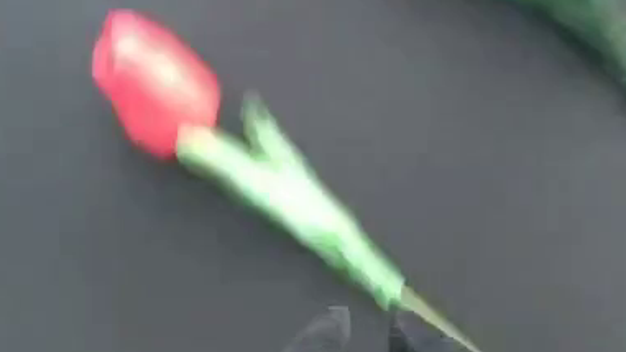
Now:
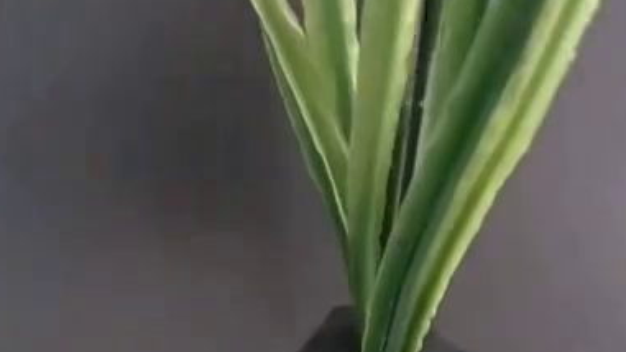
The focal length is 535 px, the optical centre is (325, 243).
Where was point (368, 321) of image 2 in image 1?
on the gripper
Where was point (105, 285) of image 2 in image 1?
out of view
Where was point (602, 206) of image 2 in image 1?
out of view
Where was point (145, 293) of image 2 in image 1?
out of view
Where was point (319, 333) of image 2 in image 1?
on the gripper
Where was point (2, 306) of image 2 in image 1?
out of view
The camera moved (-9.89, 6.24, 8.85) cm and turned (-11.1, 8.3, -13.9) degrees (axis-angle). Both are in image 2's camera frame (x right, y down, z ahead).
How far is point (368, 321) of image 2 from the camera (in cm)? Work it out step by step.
Same point in image 1: it moves with the camera, so can't triangulate
Depth by eye ≈ 9.1 cm
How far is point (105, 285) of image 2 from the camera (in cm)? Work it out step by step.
Same point in image 1: out of view, so can't triangulate
Depth by eye ≈ 14.1 cm
